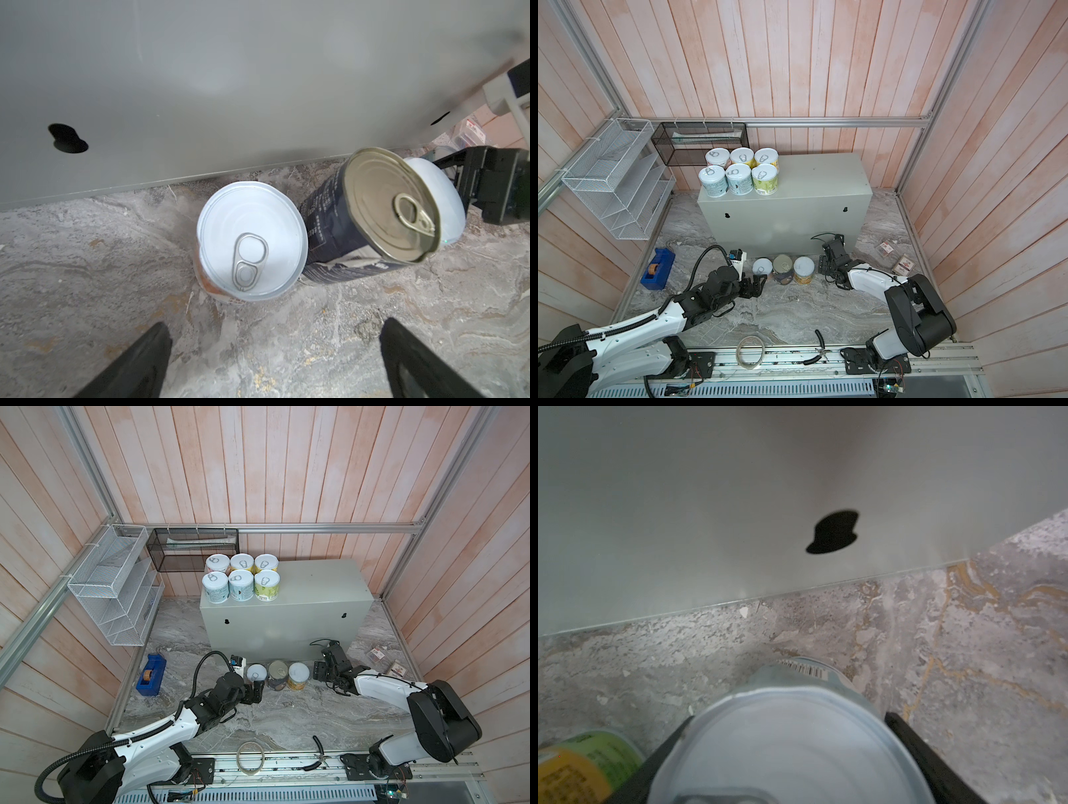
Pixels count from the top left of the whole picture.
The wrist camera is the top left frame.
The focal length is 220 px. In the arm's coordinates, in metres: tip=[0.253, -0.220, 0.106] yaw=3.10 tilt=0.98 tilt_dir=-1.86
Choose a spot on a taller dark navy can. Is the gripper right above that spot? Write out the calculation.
Taller dark navy can: pixel (389, 206)
Where the gripper would land: (230, 331)
Error right in the image ~ 0.073 m
Error up in the image ~ 0.063 m
Image right, in the arm's axes = (cos(yaw), sin(yaw)) = (cos(3.10), sin(3.10)) = (-0.999, 0.042)
Image up, in the arm's axes = (-sin(yaw), cos(yaw)) = (-0.042, -0.999)
Move = error right * image right + error up * image up = 0.073 * (-0.999, 0.042) + 0.063 * (-0.042, -0.999) = (-0.076, -0.060) m
Target = tip + move = (0.253, -0.220) + (-0.076, -0.060) = (0.177, -0.280) m
Distance to move = sqrt((-0.076)**2 + (-0.060)**2) = 0.097 m
Lined up (within 0.02 m)? 0.097 >= 0.02, so no
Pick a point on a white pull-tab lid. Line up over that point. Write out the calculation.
White pull-tab lid: pixel (252, 241)
Where the gripper would land: (230, 331)
Error right in the image ~ -0.001 m
Error up in the image ~ 0.049 m
Image right, in the arm's axes = (cos(yaw), sin(yaw)) = (cos(3.10), sin(3.10)) = (-0.999, 0.042)
Image up, in the arm's axes = (-sin(yaw), cos(yaw)) = (-0.042, -0.999)
Move = error right * image right + error up * image up = -0.001 * (-0.999, 0.042) + 0.049 * (-0.042, -0.999) = (-0.001, -0.049) m
Target = tip + move = (0.253, -0.220) + (-0.001, -0.049) = (0.252, -0.269) m
Distance to move = sqrt((-0.001)**2 + (-0.049)**2) = 0.049 m
Lined up before the move (within 0.02 m)? 0.049 >= 0.02, so no
